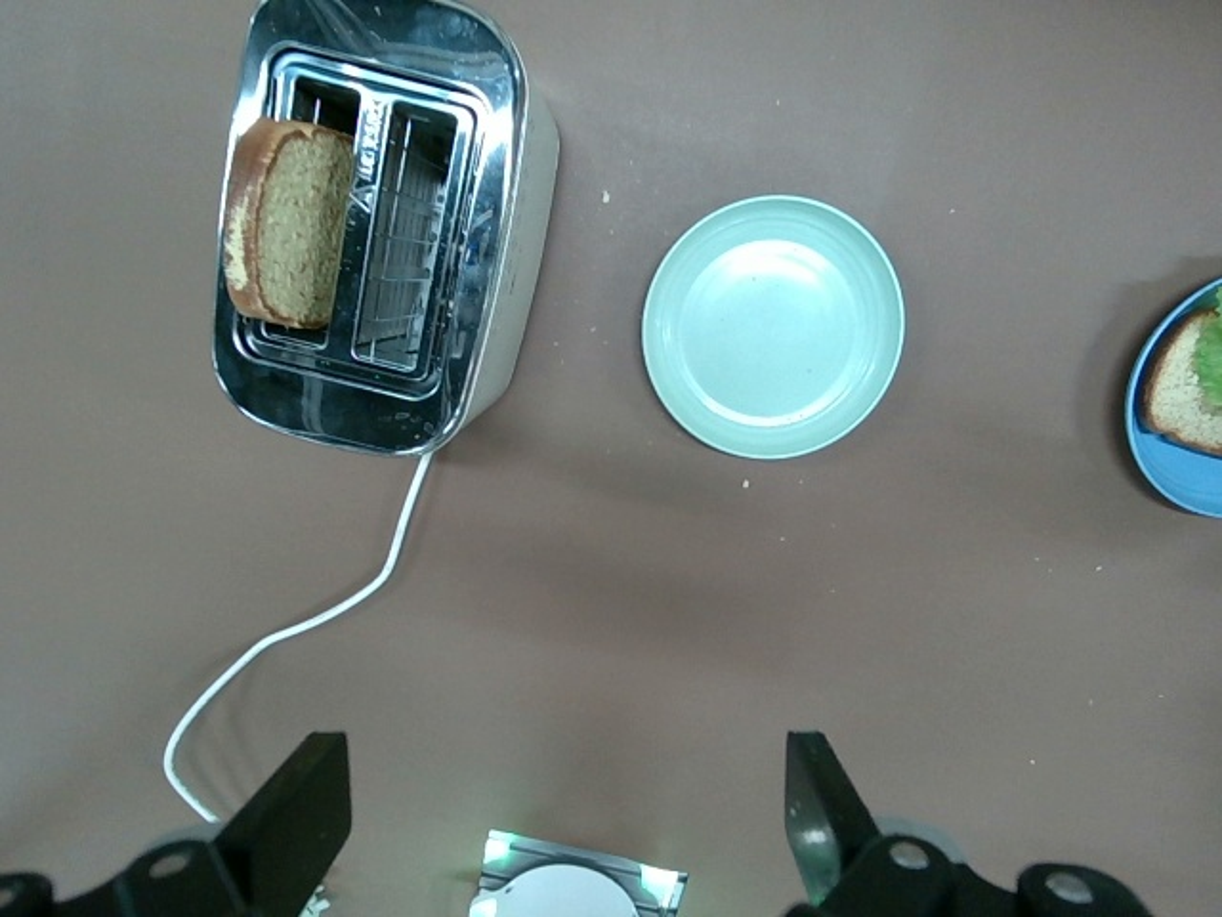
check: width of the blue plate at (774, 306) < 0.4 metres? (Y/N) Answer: Y
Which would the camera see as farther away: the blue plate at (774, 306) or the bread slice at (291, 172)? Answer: The blue plate
